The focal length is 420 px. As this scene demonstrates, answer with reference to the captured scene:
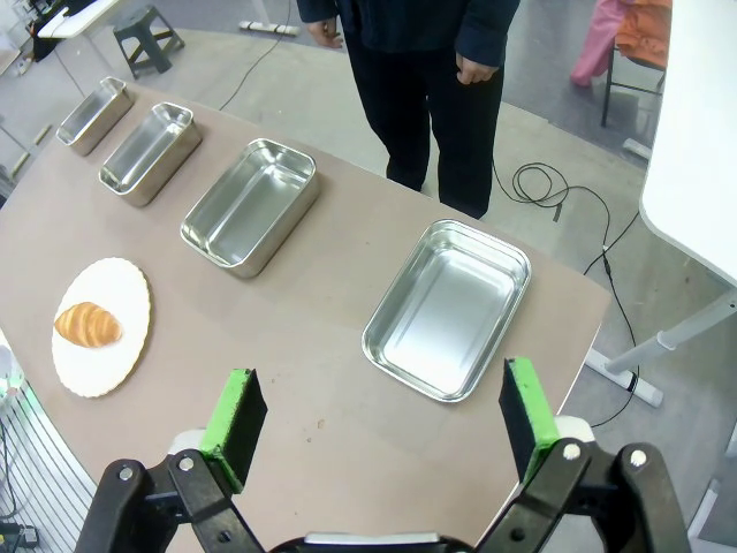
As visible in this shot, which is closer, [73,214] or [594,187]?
[73,214]

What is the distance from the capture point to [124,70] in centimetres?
234.1

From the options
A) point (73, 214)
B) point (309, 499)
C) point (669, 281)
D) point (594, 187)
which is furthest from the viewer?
point (594, 187)

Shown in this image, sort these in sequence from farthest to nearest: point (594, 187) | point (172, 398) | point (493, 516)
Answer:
point (594, 187) > point (172, 398) > point (493, 516)

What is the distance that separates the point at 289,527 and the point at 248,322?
255mm

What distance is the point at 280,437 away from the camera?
1.472 feet

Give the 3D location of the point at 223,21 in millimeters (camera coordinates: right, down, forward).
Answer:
(-1013, -1836, 2367)

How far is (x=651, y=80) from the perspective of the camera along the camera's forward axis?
1609mm

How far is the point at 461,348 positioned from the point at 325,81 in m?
1.89

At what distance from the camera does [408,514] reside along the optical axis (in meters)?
0.40

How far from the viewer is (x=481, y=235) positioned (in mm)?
445

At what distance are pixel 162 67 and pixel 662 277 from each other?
2.93 m

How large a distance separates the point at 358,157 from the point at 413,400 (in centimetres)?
144.9

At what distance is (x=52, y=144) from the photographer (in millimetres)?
772

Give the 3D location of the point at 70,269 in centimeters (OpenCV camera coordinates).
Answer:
(-53.0, -2.8, 60.5)

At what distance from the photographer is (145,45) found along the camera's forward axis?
197.8 centimetres

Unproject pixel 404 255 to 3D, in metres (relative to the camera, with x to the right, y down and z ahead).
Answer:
(0.044, -0.036, 0.508)

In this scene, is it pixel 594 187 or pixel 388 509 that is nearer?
pixel 388 509

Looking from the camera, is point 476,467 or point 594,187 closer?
point 476,467

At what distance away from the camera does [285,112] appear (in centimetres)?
190.1

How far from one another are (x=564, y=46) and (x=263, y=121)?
64.97 inches

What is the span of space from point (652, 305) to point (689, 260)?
11.24 inches

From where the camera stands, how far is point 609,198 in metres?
1.44
